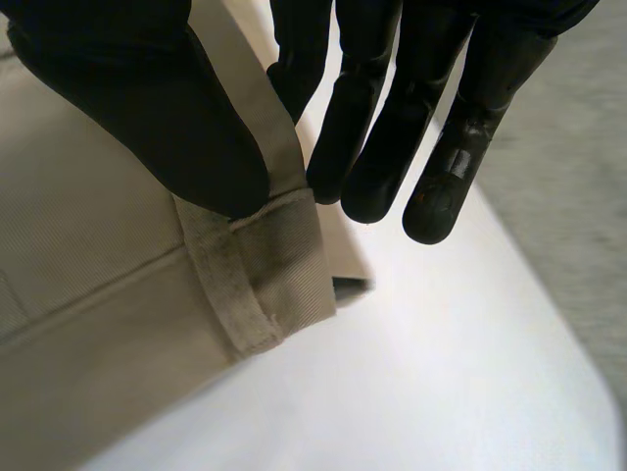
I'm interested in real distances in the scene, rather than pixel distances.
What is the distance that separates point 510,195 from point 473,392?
1.048 feet

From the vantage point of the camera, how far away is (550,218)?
555 mm

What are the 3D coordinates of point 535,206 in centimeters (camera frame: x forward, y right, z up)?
(56.1, 33.0, 3.8)

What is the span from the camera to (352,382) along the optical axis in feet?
1.672

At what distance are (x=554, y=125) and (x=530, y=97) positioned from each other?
0.051 m

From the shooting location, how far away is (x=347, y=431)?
1.502 ft

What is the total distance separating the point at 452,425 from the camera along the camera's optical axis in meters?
0.618

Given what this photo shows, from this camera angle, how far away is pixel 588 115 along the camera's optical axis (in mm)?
524

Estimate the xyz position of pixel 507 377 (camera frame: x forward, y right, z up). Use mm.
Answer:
(599, 310, -227)

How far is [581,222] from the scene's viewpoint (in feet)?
1.773

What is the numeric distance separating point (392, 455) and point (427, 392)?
16.5 centimetres

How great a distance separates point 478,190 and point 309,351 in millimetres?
350

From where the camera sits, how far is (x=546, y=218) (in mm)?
557

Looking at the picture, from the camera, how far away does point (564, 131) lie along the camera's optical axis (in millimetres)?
537

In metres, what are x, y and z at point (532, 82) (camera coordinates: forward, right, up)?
(0.545, 0.317, 0.213)

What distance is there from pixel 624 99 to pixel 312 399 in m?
0.558

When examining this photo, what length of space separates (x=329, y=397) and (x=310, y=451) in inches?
2.91

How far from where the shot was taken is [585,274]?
1.787ft
